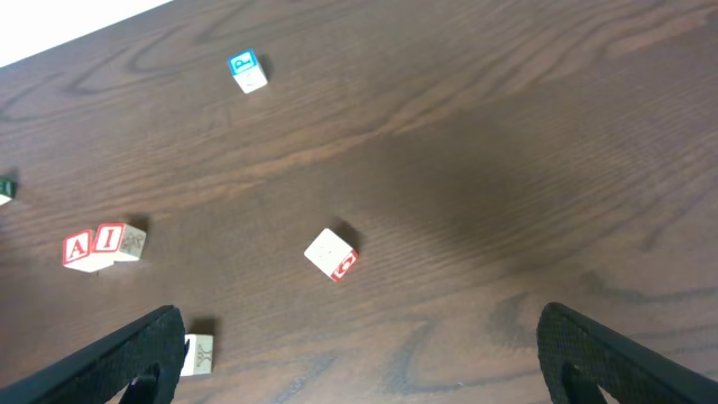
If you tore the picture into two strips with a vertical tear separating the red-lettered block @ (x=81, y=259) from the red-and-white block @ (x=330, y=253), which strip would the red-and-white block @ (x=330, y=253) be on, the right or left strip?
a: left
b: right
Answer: b
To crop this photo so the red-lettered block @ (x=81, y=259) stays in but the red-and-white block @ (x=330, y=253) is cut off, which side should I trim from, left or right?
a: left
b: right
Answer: b
